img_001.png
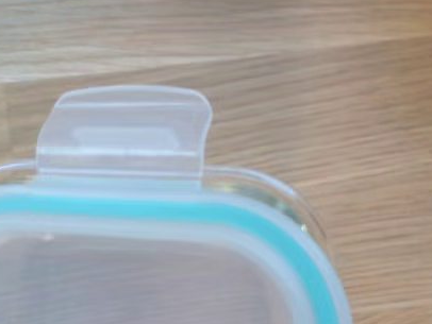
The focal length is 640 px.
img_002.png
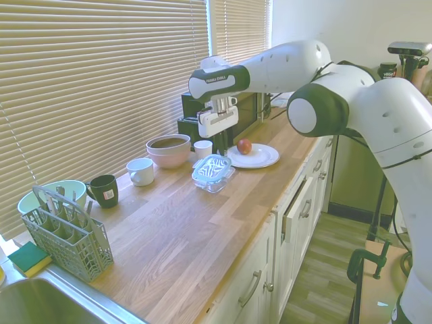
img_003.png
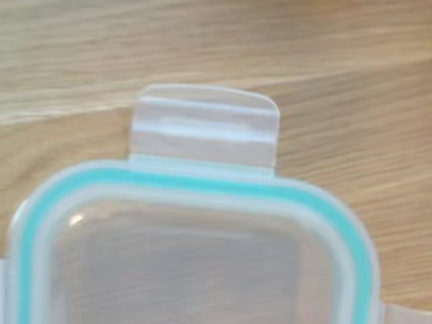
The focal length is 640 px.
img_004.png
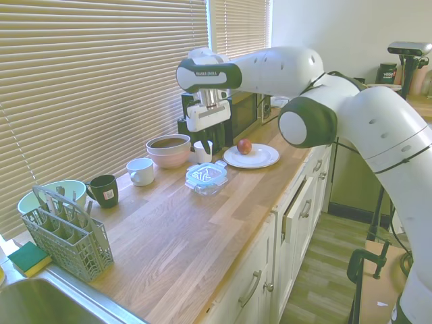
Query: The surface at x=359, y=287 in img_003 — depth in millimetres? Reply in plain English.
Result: It's roughly 279 mm from the lens.
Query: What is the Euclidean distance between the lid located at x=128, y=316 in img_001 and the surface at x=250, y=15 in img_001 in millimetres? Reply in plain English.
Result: It comes to 123 mm.
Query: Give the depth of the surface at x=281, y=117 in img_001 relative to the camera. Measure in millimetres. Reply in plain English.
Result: Somewhere near 243 mm.
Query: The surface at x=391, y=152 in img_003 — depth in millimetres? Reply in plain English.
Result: It's roughly 274 mm from the lens.
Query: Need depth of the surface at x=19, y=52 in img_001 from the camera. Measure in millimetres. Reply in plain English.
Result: 248 mm, roughly.
